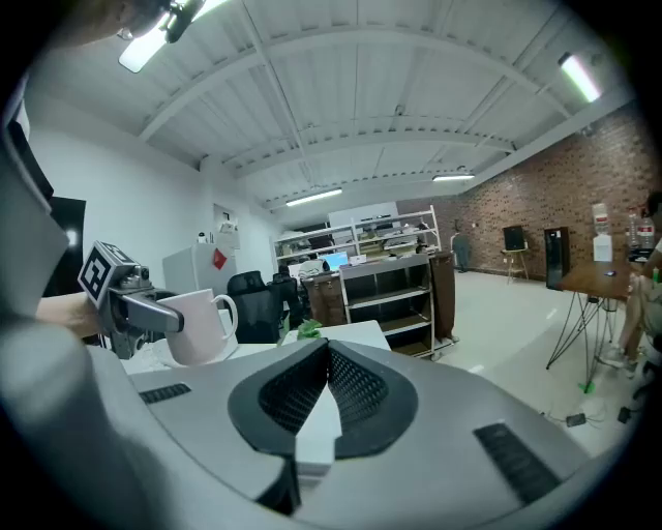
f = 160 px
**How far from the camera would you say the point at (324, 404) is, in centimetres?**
Approximately 40 cm

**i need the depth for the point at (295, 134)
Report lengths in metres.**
Approximately 1.62 m

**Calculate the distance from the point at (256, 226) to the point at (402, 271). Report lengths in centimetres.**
Approximately 293 cm

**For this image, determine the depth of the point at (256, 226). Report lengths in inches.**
Approximately 123 in

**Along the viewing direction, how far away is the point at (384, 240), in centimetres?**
Approximately 349 cm

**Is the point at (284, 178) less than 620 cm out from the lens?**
Yes

